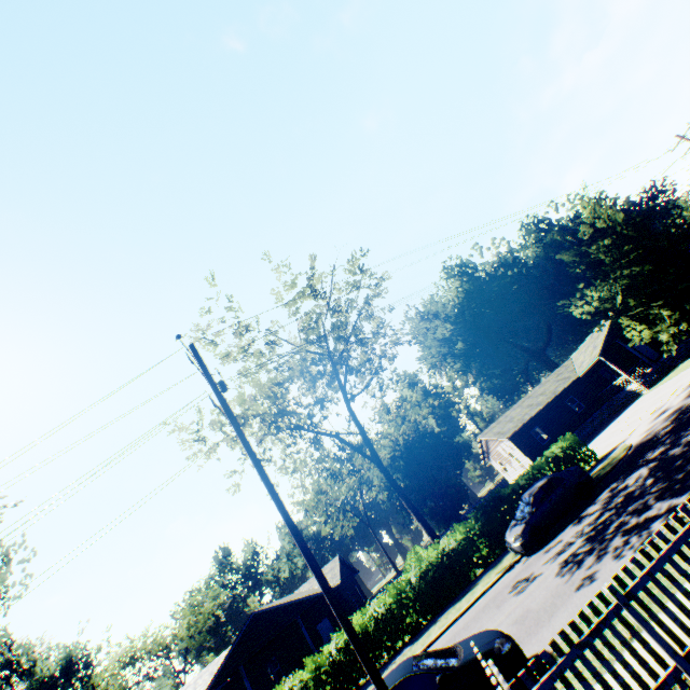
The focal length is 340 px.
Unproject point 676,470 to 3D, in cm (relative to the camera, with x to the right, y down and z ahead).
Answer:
(1032, 391, 1074)

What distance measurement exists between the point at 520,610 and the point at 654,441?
10122 mm

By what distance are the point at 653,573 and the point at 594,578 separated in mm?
5074

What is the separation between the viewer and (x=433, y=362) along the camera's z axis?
205ft

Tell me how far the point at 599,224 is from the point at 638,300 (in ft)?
7.52

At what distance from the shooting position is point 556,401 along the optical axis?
115 ft

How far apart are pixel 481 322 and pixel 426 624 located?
2085 inches

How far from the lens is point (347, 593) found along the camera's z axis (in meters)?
31.8

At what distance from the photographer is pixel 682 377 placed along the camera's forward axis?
74.5 ft

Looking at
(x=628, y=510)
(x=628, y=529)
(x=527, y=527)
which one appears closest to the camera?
(x=628, y=529)

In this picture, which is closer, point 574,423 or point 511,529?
point 511,529

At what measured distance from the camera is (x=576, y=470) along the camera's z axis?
52.4 ft

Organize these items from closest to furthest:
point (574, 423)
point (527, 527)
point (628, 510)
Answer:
point (628, 510) < point (527, 527) < point (574, 423)

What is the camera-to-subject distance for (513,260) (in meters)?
62.9

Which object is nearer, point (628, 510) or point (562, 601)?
point (562, 601)

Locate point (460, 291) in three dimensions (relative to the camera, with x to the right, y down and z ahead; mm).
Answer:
(22277, -10258, 66312)

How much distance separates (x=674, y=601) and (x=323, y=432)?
23272 mm

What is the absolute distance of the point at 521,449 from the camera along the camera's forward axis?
109 feet

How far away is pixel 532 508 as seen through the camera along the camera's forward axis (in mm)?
15344

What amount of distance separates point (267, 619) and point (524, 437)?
1073 inches

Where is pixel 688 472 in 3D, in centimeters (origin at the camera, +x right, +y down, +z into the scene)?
(995, 370, 1000)

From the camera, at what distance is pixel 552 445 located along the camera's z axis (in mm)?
21656

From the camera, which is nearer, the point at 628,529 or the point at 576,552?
the point at 628,529
